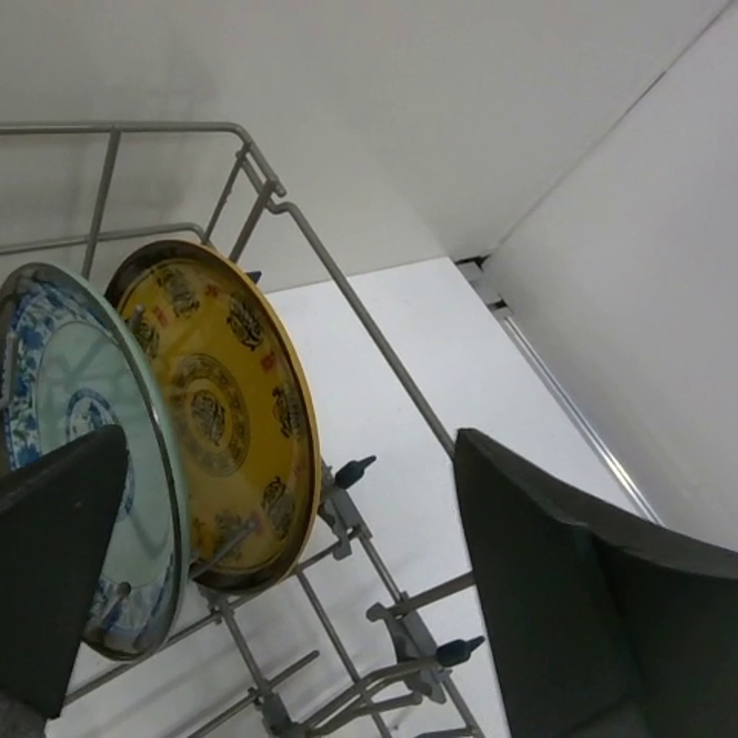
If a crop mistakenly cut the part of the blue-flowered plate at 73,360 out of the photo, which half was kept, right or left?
right
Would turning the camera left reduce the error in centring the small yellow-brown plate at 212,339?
yes
